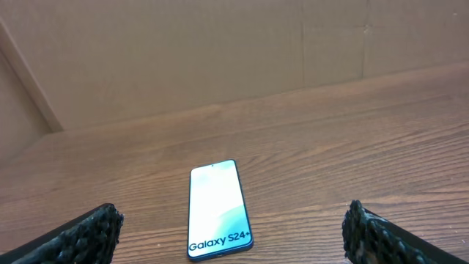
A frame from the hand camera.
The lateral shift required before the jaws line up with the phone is nineteen millimetres left.
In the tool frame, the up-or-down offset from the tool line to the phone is one hundred fifty-six millimetres down.
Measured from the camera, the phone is two hundred eighty-four millimetres away.
